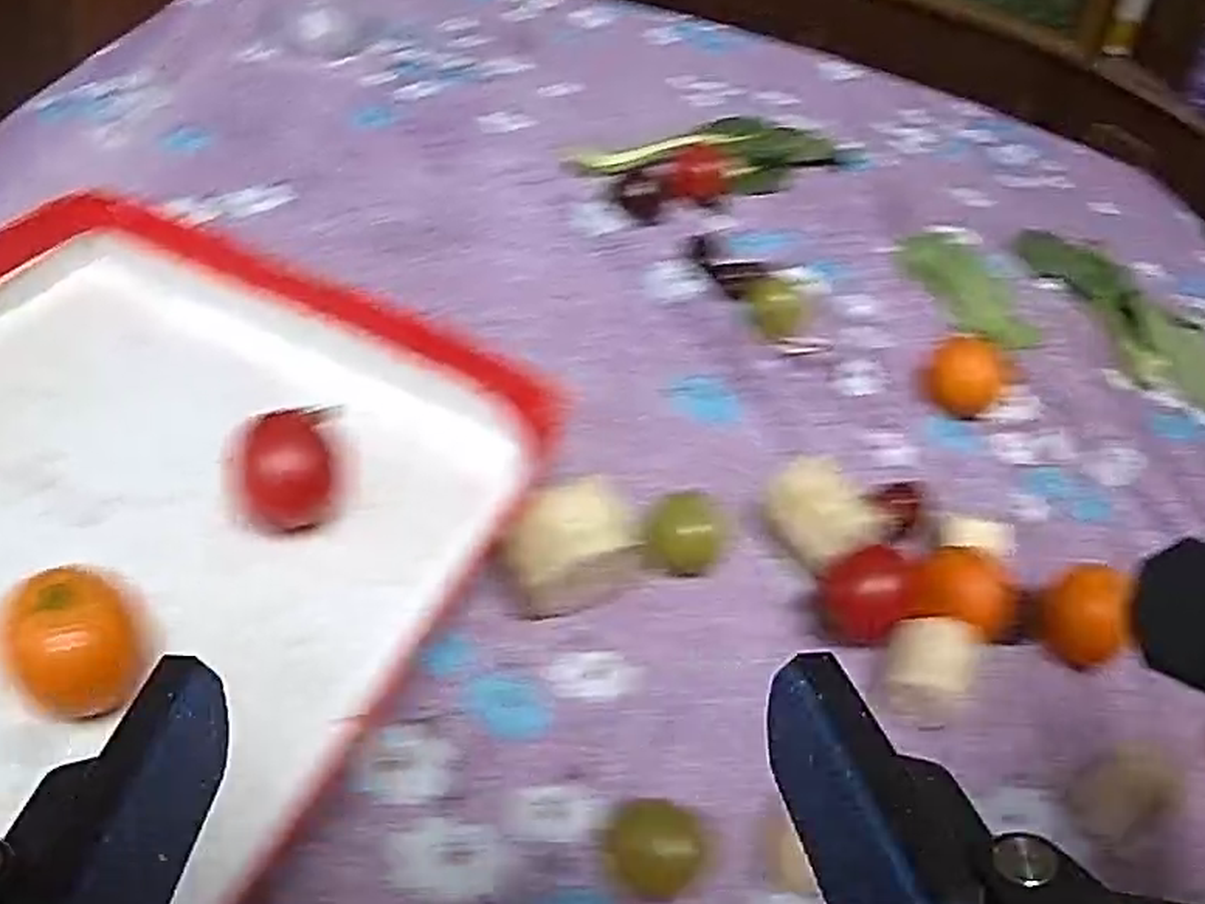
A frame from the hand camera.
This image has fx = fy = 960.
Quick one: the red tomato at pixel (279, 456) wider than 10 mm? yes
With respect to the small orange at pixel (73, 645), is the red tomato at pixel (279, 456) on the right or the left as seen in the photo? right
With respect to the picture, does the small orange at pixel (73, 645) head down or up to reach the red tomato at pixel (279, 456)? up
